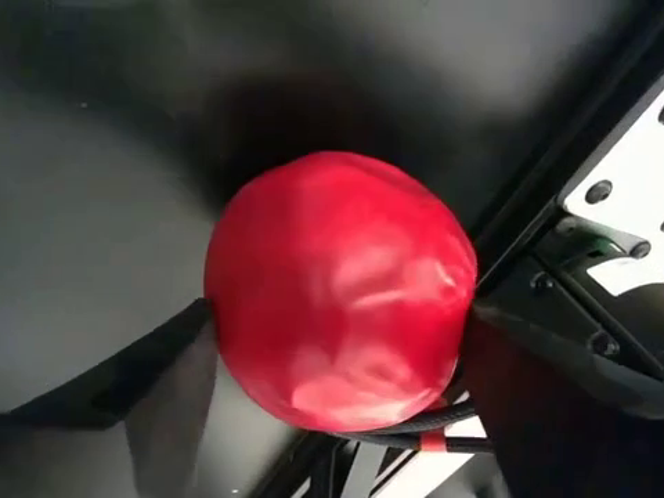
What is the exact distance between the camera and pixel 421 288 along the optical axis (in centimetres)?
9.5

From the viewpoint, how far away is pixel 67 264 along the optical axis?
13.3 cm

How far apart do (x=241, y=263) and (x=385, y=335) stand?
0.113 ft

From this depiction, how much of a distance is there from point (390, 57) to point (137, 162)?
75mm

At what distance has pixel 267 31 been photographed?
11.0cm

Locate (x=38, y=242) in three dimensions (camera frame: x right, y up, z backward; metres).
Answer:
(-0.085, 0.002, -0.125)

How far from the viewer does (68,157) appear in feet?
0.370

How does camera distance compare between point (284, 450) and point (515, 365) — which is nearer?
point (515, 365)

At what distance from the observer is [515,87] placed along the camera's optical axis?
146 mm

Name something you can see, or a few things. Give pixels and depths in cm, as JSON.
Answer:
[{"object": "metal frame rail", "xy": [663, 179], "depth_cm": 16.9}, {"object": "round red fruit", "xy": [336, 284], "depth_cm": 9.1}]

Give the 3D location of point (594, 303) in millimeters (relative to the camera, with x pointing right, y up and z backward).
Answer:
(81, -17, -144)

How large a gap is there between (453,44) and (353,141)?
0.127ft

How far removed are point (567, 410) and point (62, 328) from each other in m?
0.150

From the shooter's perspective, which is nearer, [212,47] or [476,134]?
[212,47]

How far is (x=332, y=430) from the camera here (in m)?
0.104

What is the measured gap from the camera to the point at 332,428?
0.102 meters

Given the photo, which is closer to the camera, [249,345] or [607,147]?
[249,345]

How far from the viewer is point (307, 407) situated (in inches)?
3.83
